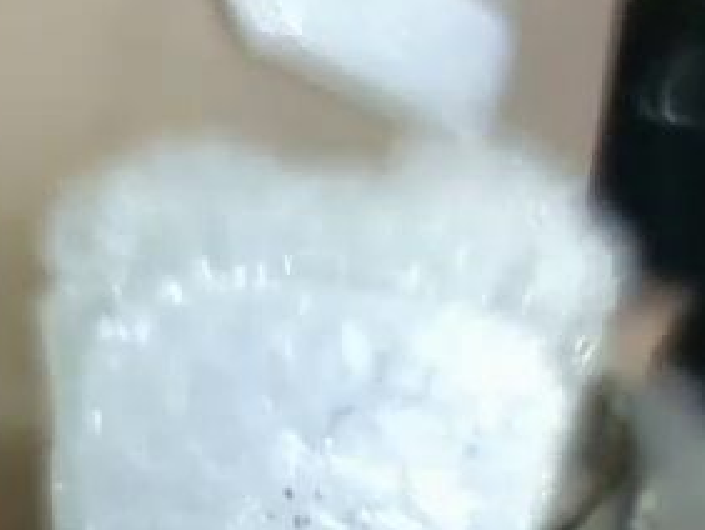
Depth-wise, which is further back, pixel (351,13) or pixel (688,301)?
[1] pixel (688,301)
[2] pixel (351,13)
1

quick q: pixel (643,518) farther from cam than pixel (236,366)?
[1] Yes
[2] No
1

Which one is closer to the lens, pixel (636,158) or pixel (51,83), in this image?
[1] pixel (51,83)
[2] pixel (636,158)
1

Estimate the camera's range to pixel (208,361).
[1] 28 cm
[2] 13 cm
2

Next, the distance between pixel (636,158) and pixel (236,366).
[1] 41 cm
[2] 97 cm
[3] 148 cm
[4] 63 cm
4

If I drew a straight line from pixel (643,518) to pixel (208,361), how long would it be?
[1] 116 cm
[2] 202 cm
2

